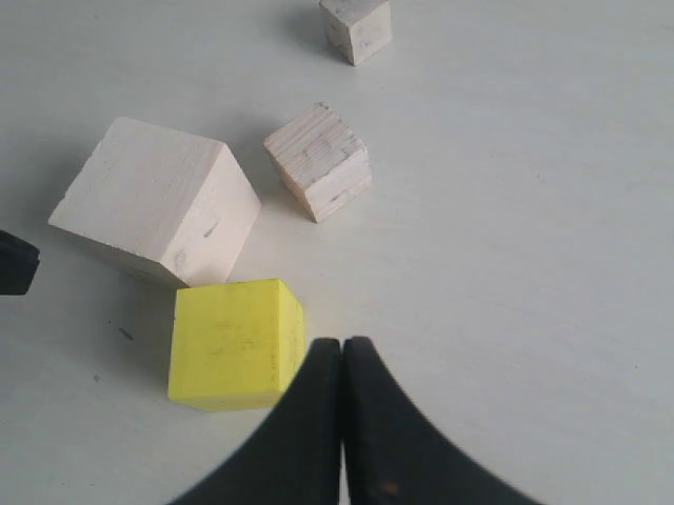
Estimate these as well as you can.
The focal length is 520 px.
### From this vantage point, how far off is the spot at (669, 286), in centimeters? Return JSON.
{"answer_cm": 30.9}

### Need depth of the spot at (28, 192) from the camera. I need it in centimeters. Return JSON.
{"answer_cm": 42.1}

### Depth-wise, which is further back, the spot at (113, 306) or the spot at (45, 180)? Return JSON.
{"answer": "spot at (45, 180)"}

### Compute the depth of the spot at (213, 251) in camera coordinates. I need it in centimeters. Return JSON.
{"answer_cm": 32.8}

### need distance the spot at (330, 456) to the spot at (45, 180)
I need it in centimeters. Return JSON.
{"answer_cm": 42.5}

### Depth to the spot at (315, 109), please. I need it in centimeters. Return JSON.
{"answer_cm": 34.2}

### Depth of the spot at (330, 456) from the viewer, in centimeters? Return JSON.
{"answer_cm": 7.4}

